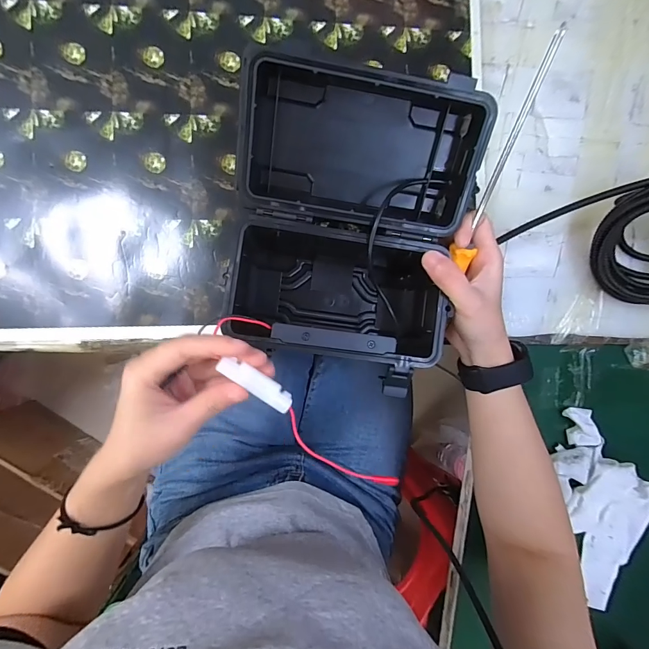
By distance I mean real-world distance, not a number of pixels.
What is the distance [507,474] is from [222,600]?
0.877ft

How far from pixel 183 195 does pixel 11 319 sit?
19.5 centimetres

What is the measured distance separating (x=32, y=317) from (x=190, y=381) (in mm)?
187

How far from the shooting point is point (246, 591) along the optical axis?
245 mm

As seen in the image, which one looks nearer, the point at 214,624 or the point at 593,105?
the point at 214,624

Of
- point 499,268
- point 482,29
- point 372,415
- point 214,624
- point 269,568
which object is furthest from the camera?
point 372,415

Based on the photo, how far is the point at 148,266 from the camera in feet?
1.166

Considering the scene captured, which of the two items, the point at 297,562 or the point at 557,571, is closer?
the point at 297,562

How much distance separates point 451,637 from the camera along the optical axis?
1.271 ft

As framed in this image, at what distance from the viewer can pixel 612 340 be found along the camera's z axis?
1.345 ft

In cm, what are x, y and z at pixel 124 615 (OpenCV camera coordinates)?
(-12.1, 17.6, 22.1)

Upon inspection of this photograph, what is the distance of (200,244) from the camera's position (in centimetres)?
35.9

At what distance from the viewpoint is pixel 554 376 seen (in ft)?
1.351

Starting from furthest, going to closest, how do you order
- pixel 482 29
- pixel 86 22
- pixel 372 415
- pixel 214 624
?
pixel 372 415 → pixel 482 29 → pixel 86 22 → pixel 214 624

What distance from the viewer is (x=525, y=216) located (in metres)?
0.380

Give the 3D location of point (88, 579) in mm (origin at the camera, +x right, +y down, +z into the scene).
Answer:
(-191, 207, 296)

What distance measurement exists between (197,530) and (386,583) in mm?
211

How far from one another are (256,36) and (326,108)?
0.159 meters

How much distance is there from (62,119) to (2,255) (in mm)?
140

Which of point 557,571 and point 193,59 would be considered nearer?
point 557,571

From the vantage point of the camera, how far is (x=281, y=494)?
0.428 m

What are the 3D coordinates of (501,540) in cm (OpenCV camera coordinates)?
(16.8, 20.5, 34.7)

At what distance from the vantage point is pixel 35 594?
0.948 feet
